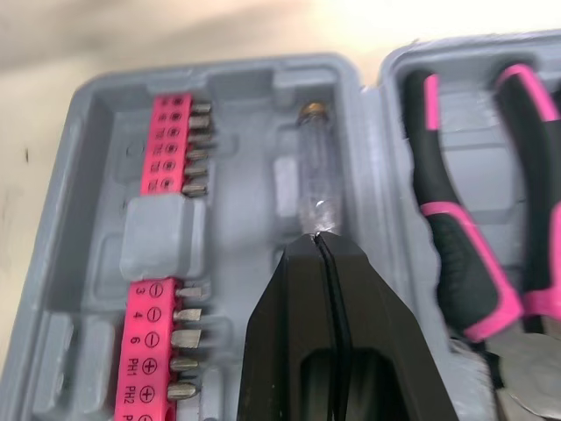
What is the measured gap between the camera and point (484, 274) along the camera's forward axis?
0.105 meters

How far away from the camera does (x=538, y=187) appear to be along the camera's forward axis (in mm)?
127

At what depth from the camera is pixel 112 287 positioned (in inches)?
5.28

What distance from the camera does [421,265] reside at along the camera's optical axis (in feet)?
0.376

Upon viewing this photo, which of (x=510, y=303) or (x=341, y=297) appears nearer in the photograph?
(x=341, y=297)

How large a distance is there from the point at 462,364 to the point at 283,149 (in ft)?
0.337

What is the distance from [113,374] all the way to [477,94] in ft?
0.595

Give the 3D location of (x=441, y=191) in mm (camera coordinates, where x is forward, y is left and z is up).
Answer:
(119, -55, 7)

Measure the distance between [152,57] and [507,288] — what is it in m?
0.201

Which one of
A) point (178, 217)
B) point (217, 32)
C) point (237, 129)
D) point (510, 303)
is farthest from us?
point (217, 32)

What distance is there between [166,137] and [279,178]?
4.9cm

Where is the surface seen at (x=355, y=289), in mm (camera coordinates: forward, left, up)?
(66, -14, -15)

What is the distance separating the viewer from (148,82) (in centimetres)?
15.0

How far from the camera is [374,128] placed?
0.455ft

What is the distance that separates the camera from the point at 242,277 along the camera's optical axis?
12.9 centimetres

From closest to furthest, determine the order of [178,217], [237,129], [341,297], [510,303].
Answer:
[341,297] → [510,303] → [178,217] → [237,129]

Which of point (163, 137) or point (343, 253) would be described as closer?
point (343, 253)

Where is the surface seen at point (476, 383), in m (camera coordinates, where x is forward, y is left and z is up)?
(0.102, -0.058, -0.052)

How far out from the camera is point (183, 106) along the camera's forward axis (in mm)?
146

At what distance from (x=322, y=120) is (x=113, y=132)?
96mm

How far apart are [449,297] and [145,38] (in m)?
0.207

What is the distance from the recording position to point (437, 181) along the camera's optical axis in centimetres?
12.1

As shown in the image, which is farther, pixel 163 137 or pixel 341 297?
pixel 163 137
